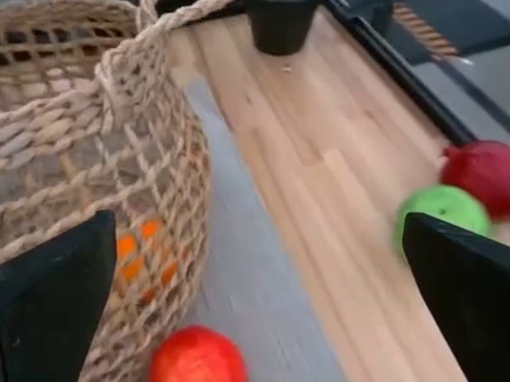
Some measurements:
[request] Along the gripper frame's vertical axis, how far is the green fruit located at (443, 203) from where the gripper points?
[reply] 10.5 centimetres down.
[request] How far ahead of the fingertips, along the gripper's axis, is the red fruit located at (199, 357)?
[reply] Around 12.2 centimetres.
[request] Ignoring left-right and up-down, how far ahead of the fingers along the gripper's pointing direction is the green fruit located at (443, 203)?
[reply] Around 22.2 centimetres.
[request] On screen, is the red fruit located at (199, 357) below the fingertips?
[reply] Yes.
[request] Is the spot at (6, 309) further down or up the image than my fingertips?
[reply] Down.
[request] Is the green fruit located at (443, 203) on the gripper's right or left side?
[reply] Right.
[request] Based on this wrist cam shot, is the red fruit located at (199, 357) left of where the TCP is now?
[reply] Yes.
